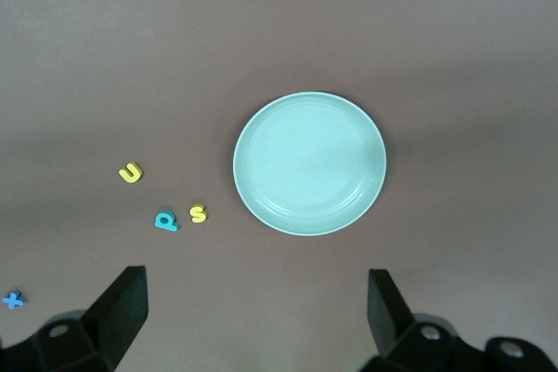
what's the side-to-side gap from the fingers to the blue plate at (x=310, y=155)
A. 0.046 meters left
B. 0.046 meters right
B
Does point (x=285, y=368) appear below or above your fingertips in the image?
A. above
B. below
B
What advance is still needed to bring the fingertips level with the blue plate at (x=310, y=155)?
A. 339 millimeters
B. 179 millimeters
A
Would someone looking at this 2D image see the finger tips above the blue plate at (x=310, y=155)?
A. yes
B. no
B
